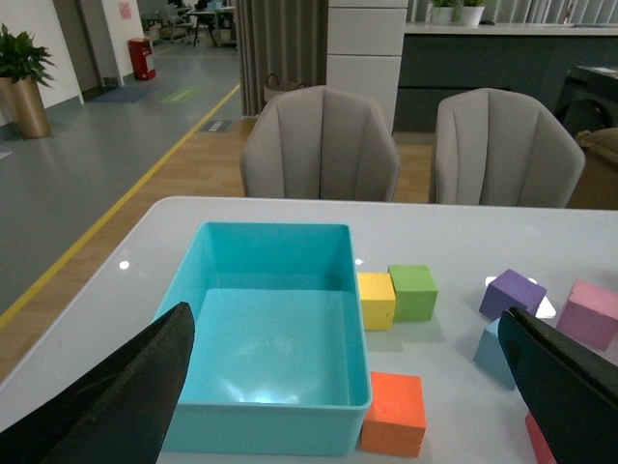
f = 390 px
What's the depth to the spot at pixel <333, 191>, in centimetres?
102.1
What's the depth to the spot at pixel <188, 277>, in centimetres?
55.0
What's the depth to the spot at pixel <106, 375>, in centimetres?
7.2
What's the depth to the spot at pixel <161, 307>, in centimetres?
45.7
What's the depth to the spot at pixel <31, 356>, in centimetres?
53.0
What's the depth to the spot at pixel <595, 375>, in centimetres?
7.2
